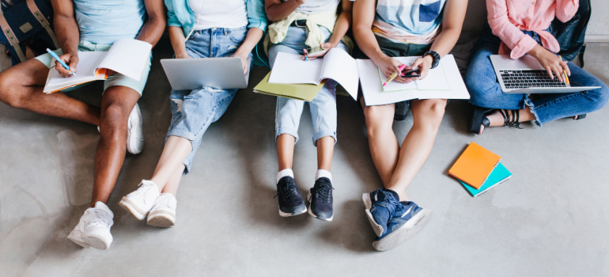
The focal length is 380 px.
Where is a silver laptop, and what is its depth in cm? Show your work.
Position in the image: (528, 77)
Endpoints: (493, 66), (599, 88)
Size in the image = √((599 − 493)² + (88 − 66)²) = 108 px
Actual size ≈ 40.9 cm
Distance from the camera = focal length × actual size ÷ size in the image = 380 × 40.9 ÷ 108 = 143.9 cm
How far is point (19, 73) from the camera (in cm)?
136.7
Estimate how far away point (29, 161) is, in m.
1.419
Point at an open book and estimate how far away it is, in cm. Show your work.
Position in the image: (103, 62)
Endpoints: (44, 85), (151, 48)
Size in the image = √((151 − 44)² + (85 − 48)²) = 113 px
Actual size ≈ 38.8 cm
Distance from the camera = focal length × actual size ÷ size in the image = 380 × 38.8 ÷ 113 = 130.5 cm
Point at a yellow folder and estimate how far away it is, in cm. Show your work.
Position in the image: (289, 89)
Endpoints: (255, 87), (318, 92)
Size in the image = √((318 − 255)² + (92 − 87)²) = 63 px
Actual size ≈ 21.3 cm
Distance from the camera = focal length × actual size ÷ size in the image = 380 × 21.3 ÷ 63 = 128.5 cm
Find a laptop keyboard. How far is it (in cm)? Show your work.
Position in the image: (529, 79)
Endpoints: (501, 77), (565, 84)
Size in the image = √((565 − 501)² + (84 − 77)²) = 64 px
Actual size ≈ 24.3 cm
Distance from the camera = focal length × actual size ÷ size in the image = 380 × 24.3 ÷ 64 = 144.3 cm
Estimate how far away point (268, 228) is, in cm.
124.7
